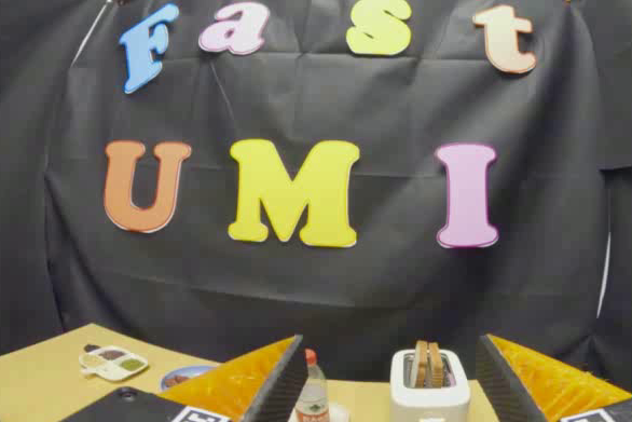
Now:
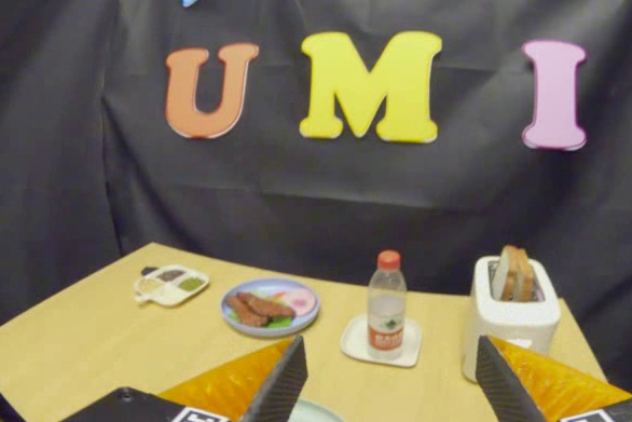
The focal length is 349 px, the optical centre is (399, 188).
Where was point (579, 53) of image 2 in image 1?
[490, 153]
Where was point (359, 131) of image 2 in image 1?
[284, 236]
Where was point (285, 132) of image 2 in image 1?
[215, 233]
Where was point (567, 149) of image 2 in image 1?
[481, 246]
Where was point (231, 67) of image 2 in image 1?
[165, 165]
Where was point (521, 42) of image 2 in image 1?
[434, 147]
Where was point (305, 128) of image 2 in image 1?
[233, 232]
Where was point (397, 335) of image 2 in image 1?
[323, 416]
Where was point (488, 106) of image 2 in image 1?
[403, 211]
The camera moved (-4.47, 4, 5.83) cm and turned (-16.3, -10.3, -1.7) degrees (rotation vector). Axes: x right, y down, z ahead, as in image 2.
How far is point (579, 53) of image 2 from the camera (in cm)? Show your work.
In image 1: (490, 153)
Lens distortion: too large to triangulate
Depth ≈ 72.5 cm
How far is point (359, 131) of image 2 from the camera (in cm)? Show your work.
In image 1: (284, 236)
Lens distortion: too large to triangulate
Depth ≈ 83.9 cm
